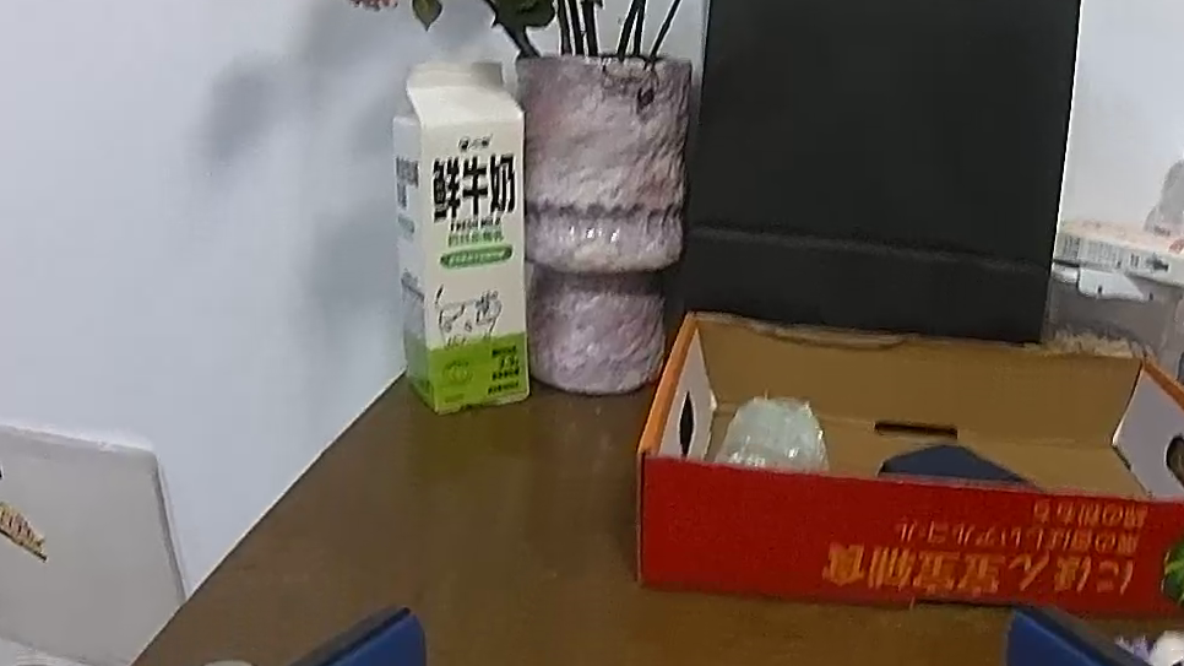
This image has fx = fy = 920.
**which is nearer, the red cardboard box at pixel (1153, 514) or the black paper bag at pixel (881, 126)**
the red cardboard box

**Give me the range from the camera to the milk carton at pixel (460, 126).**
roughly 55.4 cm

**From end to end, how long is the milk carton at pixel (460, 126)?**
roughly 23.5 cm

